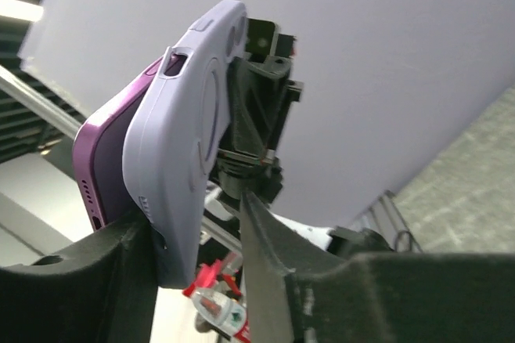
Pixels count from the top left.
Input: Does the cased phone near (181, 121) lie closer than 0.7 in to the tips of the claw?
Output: Nope
